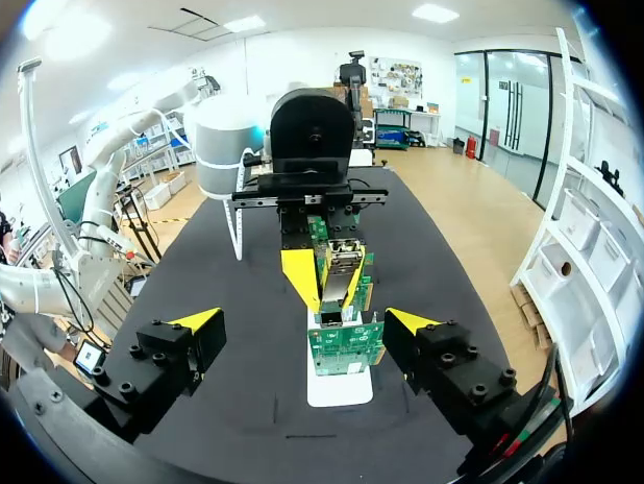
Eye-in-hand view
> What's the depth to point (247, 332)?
301 mm
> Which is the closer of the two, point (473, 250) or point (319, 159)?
point (319, 159)
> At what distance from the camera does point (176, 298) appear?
352 mm
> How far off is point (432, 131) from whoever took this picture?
3779 mm
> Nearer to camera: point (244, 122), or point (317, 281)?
point (317, 281)
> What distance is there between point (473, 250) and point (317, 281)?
1770 mm
